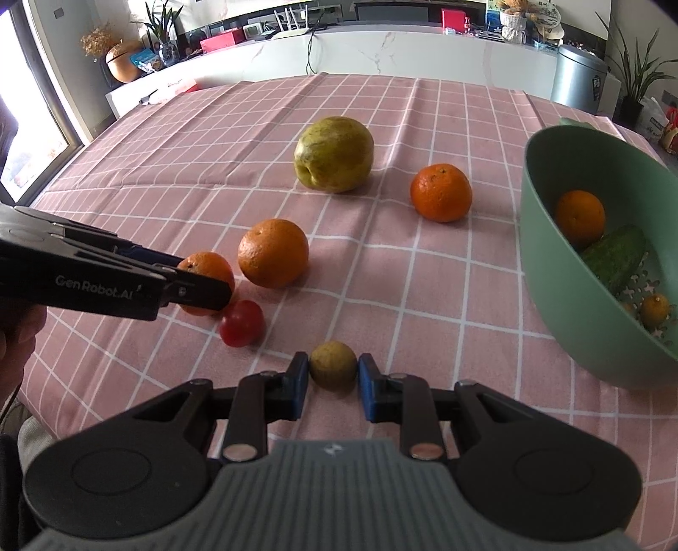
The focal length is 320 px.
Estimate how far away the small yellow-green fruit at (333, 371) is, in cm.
15.1
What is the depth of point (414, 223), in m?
0.234
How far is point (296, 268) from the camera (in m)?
0.197
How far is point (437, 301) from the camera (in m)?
0.193
